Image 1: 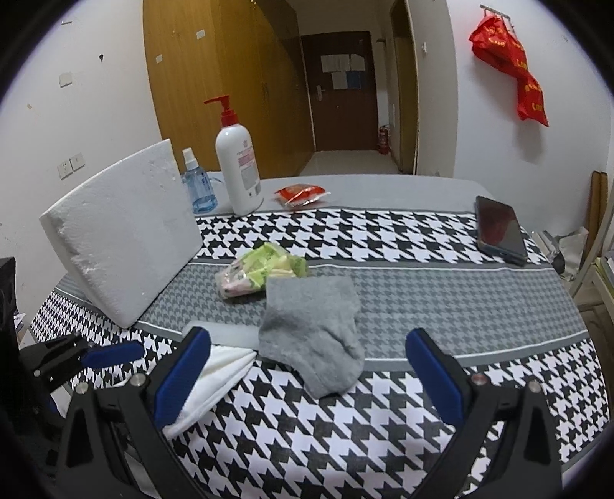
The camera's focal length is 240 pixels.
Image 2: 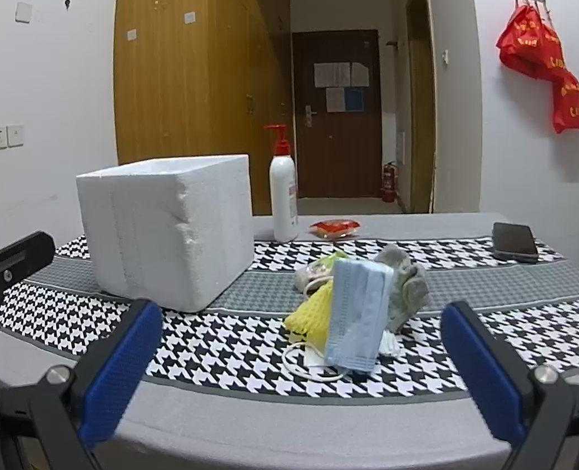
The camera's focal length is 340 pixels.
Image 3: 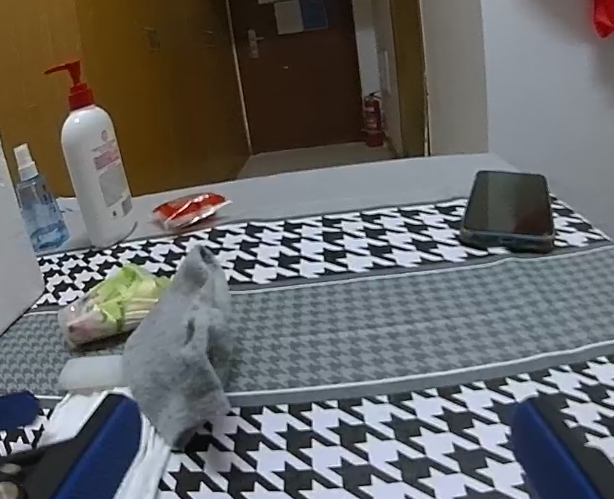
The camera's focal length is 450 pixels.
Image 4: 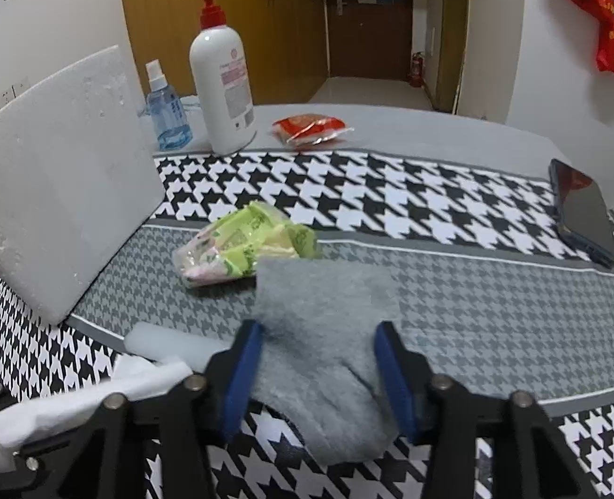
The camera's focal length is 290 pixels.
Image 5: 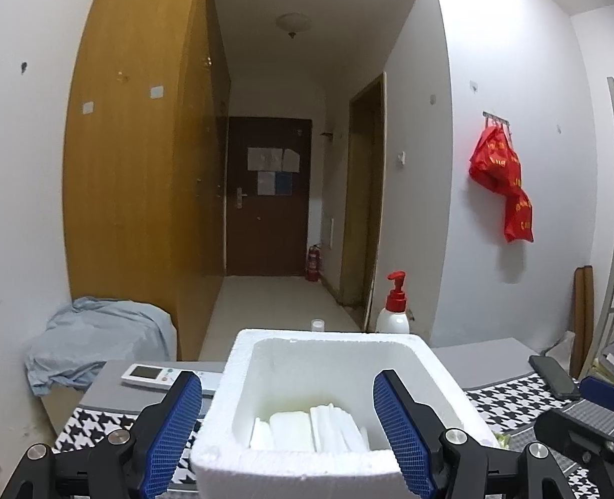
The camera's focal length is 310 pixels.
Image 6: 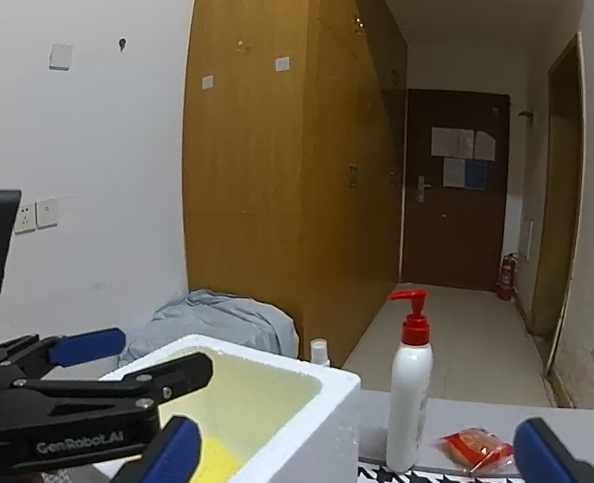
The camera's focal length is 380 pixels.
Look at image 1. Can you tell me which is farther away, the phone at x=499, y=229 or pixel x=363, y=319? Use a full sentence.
Of the phone at x=499, y=229 and pixel x=363, y=319, the one farther from the camera is the phone at x=499, y=229.
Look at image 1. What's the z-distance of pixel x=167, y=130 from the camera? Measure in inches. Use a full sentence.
The estimated depth of pixel x=167, y=130 from the camera is 48.7in.
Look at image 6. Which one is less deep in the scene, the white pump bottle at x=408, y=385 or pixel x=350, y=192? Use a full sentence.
Between pixel x=350, y=192 and the white pump bottle at x=408, y=385, the nearer to the camera turns out to be the white pump bottle at x=408, y=385.
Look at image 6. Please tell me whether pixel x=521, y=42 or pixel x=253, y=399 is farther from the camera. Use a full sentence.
Of the pair pixel x=521, y=42 and pixel x=253, y=399, the one farther out is pixel x=521, y=42.
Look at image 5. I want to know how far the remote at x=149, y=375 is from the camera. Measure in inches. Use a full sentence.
From the look of it, the remote at x=149, y=375 is 16.1in from the camera.
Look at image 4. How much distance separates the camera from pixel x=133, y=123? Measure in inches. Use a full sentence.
The scene depth at pixel x=133, y=123 is 7.7in.
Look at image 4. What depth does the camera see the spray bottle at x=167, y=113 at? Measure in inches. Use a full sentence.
Along the camera's viewing axis, the spray bottle at x=167, y=113 is 12.4in out.
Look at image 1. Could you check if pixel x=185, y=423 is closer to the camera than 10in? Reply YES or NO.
YES
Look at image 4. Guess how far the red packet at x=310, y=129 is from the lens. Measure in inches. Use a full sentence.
The depth of the red packet at x=310, y=129 is 11.1in.
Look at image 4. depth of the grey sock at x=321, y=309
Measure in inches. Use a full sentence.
In camera coordinates, the grey sock at x=321, y=309 has a depth of 4.6in.
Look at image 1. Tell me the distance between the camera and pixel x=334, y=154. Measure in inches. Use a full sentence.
The distance from the camera to pixel x=334, y=154 comes out to 130.7in.
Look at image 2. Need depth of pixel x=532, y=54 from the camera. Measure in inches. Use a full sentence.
The range from the camera to pixel x=532, y=54 is 39.3in.
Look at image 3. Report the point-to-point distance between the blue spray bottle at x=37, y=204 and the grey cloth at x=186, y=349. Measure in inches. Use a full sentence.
Going straight from the blue spray bottle at x=37, y=204 to the grey cloth at x=186, y=349 covers 15.3in.
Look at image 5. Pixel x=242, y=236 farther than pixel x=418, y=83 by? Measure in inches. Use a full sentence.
Pixel x=242, y=236 is more remote from the camera than pixel x=418, y=83 by 89.5in.
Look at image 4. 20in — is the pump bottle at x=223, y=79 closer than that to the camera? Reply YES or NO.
YES
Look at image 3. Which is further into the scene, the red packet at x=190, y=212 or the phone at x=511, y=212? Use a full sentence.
Of the red packet at x=190, y=212 and the phone at x=511, y=212, the camera is farther from the red packet.
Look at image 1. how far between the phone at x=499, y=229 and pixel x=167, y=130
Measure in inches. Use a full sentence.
As the crow flies, the phone at x=499, y=229 to pixel x=167, y=130 is 71.7in.
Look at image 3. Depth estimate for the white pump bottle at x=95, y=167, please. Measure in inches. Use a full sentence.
The white pump bottle at x=95, y=167 is at a depth of 16.1in.
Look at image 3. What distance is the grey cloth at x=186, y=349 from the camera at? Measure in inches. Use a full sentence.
The distance from the camera to the grey cloth at x=186, y=349 is 7.6in.
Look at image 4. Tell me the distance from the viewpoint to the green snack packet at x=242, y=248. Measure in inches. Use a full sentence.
In camera coordinates, the green snack packet at x=242, y=248 has a depth of 6.5in.
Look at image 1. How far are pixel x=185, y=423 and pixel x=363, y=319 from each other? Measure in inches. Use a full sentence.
From pixel x=185, y=423 to pixel x=363, y=319 it is 6.4in.
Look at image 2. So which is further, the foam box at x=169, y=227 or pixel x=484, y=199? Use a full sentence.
Ranking the foam box at x=169, y=227 and pixel x=484, y=199 by depth, the farther comes out as pixel x=484, y=199.
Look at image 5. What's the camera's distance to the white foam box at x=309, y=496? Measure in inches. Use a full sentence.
Measured from the camera, the white foam box at x=309, y=496 is 4.7in away.
